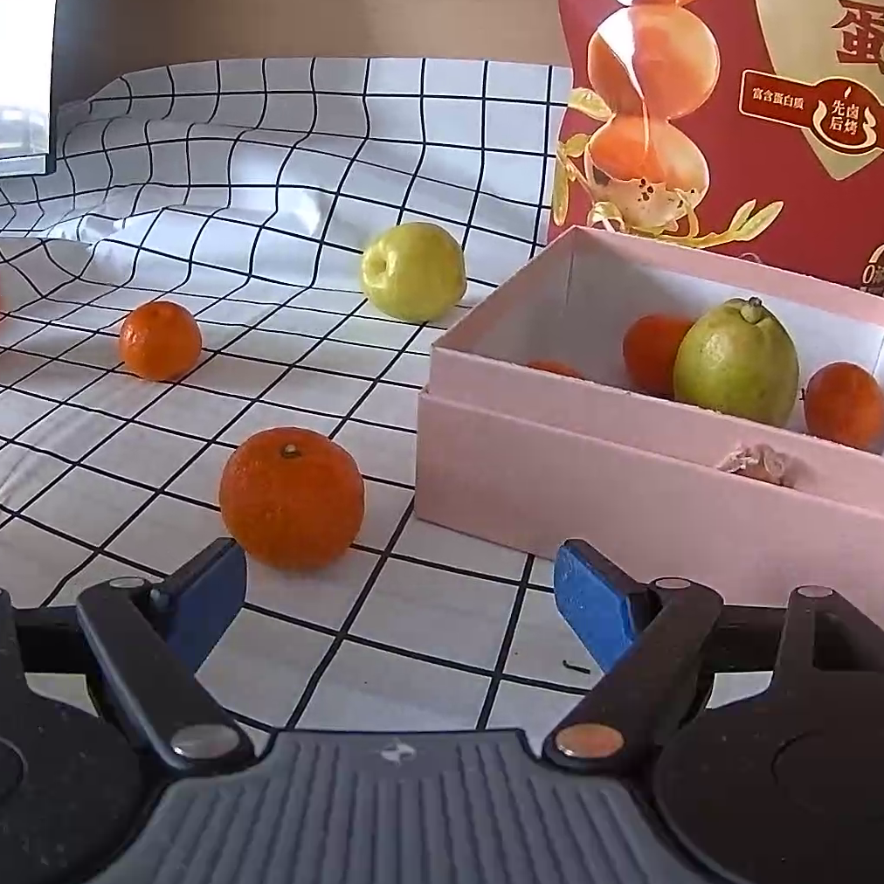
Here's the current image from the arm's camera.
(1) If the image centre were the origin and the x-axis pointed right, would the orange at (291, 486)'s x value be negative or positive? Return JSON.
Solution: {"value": "negative"}
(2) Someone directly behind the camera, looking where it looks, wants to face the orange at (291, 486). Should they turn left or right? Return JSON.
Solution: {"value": "left"}
